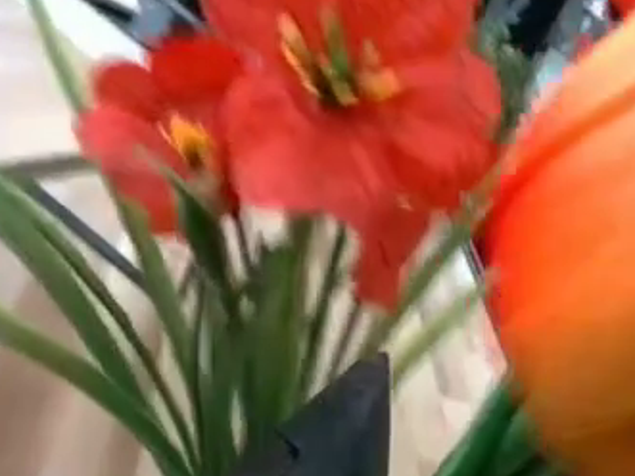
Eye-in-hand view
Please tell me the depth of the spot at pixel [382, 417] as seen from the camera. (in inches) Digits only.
3.4
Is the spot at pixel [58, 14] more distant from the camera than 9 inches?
yep
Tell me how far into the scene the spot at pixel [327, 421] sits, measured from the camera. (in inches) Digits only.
3.1
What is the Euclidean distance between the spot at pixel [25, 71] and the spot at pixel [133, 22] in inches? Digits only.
19.8
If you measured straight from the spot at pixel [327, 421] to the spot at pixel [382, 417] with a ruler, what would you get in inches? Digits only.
0.5
